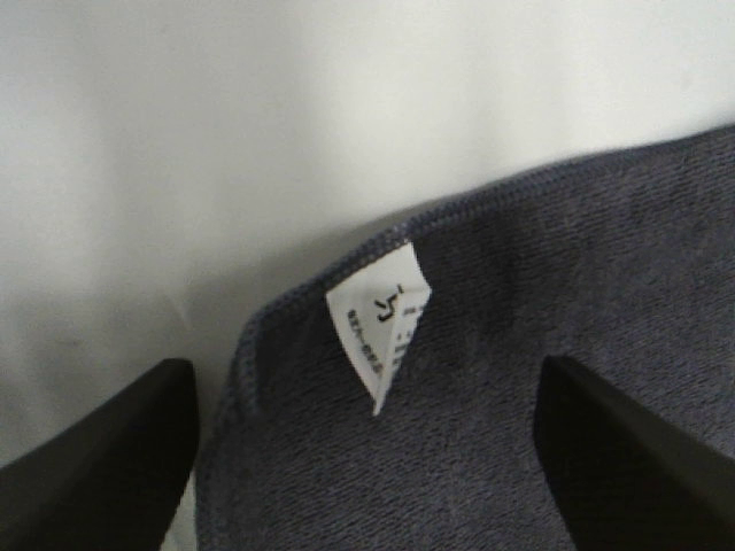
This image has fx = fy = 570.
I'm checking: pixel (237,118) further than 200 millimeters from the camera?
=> No
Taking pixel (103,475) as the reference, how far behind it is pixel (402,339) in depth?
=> Approximately 42 millimeters
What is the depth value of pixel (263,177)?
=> Approximately 118 millimeters
